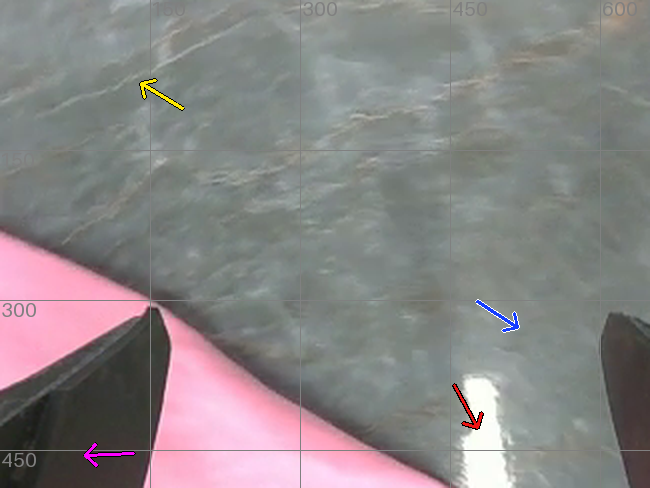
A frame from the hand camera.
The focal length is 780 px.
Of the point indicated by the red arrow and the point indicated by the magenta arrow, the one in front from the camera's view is the point indicated by the magenta arrow.
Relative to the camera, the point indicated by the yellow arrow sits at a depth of 338 mm.
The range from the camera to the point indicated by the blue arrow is 317 mm.
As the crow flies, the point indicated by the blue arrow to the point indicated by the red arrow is 44 mm.
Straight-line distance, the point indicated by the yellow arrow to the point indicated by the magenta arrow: 248 mm.
